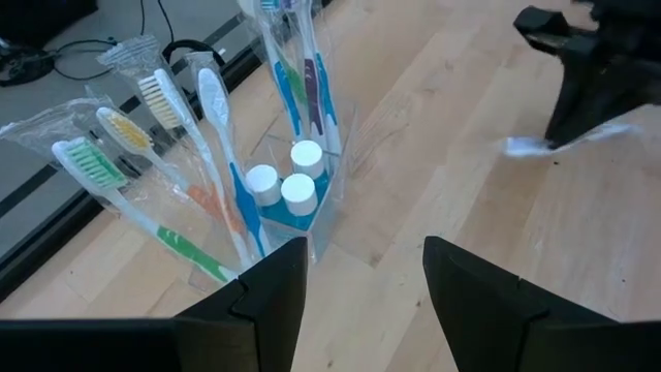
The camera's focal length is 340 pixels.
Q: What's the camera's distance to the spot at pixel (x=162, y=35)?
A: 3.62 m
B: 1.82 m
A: B
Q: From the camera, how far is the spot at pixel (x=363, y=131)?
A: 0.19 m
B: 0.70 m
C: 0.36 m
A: C
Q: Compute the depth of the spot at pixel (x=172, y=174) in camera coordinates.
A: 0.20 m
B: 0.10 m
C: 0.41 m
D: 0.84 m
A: A
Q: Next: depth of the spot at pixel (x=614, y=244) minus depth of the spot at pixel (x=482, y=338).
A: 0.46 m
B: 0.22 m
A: B
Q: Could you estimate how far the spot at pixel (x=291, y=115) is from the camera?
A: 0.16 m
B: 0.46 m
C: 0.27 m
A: C
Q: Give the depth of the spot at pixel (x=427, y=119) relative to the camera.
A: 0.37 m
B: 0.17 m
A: A
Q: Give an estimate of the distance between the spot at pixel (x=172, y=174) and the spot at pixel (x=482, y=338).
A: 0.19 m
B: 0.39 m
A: A
